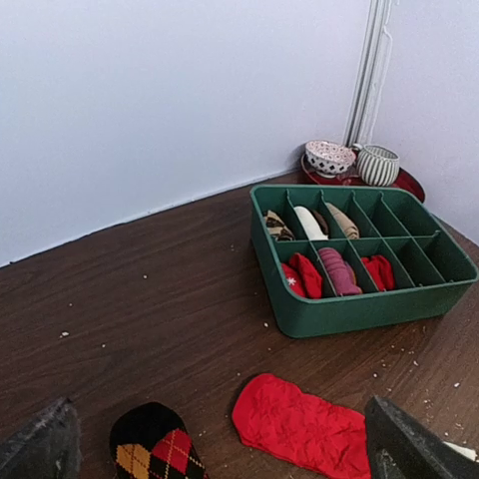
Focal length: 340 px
Input: Which side edge of the image, right or left, would the argyle sock at (151, 443) reach first if pushed sideways along the shortest route out?
Output: left
Input: If crop_x is updated from the argyle sock at (151, 443)'s center x to the red sock at (287, 423)'s center x, does the crop move toward the left or right?
Output: right
